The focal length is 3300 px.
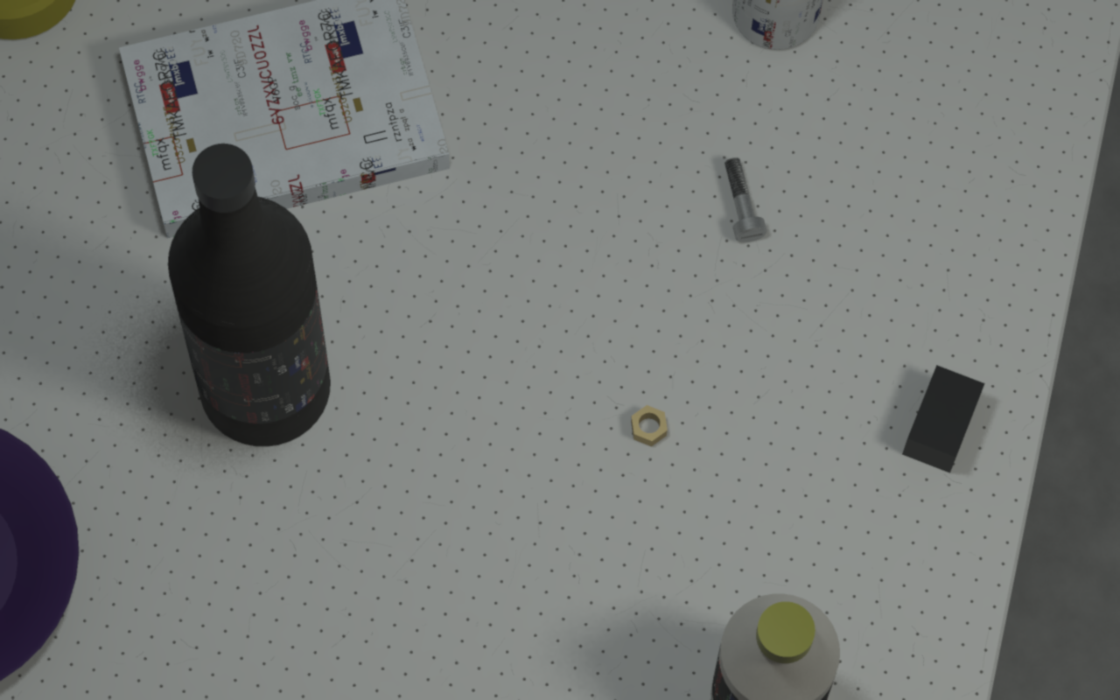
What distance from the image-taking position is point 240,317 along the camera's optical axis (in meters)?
1.710

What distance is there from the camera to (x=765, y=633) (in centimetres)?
171.2

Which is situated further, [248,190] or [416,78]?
[416,78]

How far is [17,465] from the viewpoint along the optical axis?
186.6 centimetres

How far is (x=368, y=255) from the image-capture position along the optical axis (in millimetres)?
1932

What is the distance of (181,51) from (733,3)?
331mm

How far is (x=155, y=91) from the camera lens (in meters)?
1.944

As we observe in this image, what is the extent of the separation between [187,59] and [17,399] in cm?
22.7

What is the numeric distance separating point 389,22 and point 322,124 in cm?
7.7

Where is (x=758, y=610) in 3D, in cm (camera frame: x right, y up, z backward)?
(10.5, -13.8, -174.6)

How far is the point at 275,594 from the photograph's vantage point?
185.7cm

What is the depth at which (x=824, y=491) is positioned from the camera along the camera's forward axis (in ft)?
6.181

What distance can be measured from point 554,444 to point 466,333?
0.085m

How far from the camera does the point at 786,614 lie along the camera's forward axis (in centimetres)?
171.6

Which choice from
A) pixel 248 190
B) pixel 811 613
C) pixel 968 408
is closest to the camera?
pixel 248 190

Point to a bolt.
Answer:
[743,205]

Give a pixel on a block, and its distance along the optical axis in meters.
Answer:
(942, 418), 1.871 meters

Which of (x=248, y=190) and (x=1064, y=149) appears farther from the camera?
(x=1064, y=149)

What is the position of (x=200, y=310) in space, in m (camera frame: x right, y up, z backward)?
(-0.187, 0.021, -1.713)
